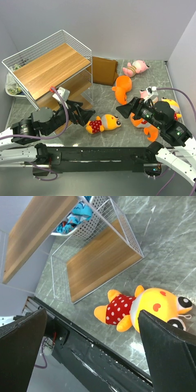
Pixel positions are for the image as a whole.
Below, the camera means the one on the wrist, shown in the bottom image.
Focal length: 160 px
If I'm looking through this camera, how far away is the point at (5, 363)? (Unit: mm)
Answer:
Approx. 85 millimetres
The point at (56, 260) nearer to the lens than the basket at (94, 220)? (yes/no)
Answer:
No
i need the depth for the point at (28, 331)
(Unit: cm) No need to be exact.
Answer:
Approx. 11 centimetres
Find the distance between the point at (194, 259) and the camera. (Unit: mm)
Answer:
Approx. 357 millimetres
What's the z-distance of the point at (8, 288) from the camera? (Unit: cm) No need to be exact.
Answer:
Approx. 76 centimetres
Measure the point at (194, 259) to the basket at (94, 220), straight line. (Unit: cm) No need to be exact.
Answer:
Approx. 36 centimetres
